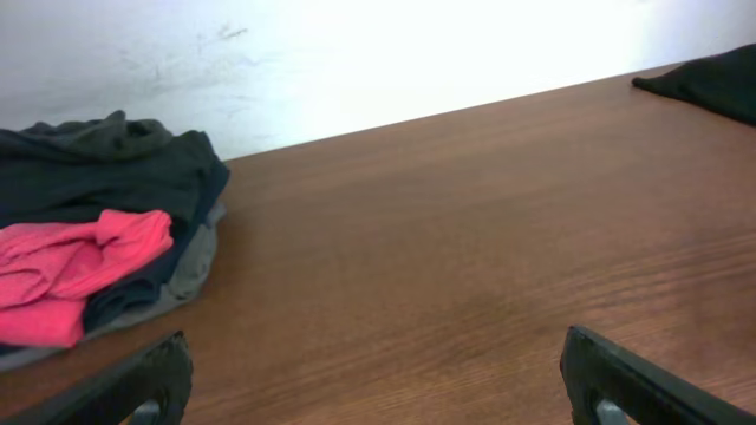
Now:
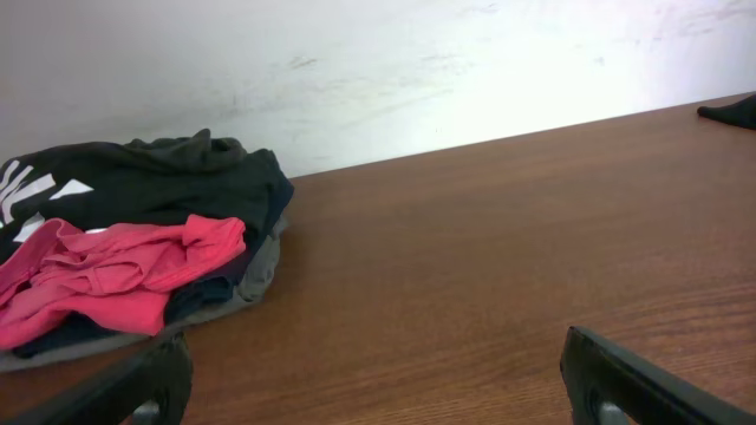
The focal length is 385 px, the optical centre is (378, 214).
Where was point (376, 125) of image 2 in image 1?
[317, 101]
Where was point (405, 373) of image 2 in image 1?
[349, 365]
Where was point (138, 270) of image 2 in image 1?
[42, 278]
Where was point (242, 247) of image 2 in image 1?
[169, 242]
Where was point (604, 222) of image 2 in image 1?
[545, 197]
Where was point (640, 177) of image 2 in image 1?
[579, 150]
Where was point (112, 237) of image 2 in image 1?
[7, 241]
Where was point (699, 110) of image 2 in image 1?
[634, 81]
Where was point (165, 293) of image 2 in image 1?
[80, 300]
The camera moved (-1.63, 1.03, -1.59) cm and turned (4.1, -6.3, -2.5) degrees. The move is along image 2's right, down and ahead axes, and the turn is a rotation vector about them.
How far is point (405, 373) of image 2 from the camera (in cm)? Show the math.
In image 1: (349, 365)
Lens distortion: small
Without the rotation = (349, 365) rotated by (-4.1, 6.3, 2.5) degrees = (384, 397)
Shift in y = 397 - 373 = 24 px
Pixels from centre = 397 - 214 = 183 px
Depth = (focal length * move down - pixels from centre * move ahead) / shift = (385 * 1.03 - 183 * (-1.59)) / 24 = (396.55 - (-290.97)) / 24 = 687.52 / 24 = 28.6 cm
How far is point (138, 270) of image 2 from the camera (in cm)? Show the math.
In image 1: (42, 278)
Lens distortion: small
Without the rotation = (42, 278) rotated by (-4.1, 6.3, 2.5) degrees = (104, 287)
Shift in x = 104 - 138 = -34 px
Pixels from centre = 104 - 378 = -274 px
Depth = (focal length * move right - pixels from centre * move ahead) / shift = (385 * (-1.63) - (-274) * (-1.59)) / (-34) = (-627.55 - 435.66) / (-34) = -1063.21 / (-34) = 31.3 cm
